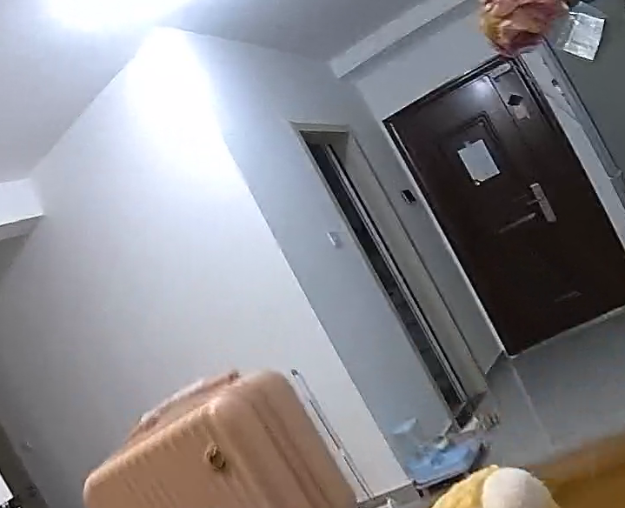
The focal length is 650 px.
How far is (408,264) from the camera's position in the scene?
4.285 metres

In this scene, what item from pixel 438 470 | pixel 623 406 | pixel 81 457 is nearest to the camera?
pixel 623 406

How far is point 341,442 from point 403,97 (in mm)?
2886

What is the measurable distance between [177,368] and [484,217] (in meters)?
2.575

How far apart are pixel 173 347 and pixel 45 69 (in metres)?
1.620

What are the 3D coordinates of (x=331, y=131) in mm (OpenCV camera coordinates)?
(103, -808, 4235)

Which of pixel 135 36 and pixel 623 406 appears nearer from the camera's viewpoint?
pixel 623 406

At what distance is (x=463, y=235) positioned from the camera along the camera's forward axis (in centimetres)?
485.8

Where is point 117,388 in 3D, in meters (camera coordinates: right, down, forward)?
(-1.162, 0.726, 3.647)

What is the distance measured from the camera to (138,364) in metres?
3.539

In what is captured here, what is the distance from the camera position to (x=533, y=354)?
445.3cm

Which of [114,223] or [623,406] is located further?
[114,223]

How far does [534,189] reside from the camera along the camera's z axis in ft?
15.021

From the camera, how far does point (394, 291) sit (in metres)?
3.937

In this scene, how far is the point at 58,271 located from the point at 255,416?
3.394 m

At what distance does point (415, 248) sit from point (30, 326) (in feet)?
8.607

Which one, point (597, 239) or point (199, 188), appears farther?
point (597, 239)

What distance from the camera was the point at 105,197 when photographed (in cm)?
348.9

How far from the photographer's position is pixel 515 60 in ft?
14.790

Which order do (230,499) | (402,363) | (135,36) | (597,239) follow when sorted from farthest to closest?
(597,239) > (402,363) > (135,36) > (230,499)

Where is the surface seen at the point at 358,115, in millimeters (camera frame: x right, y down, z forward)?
(312, -1058, 4849)

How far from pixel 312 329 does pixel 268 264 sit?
0.375 metres

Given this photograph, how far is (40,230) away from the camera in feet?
12.374
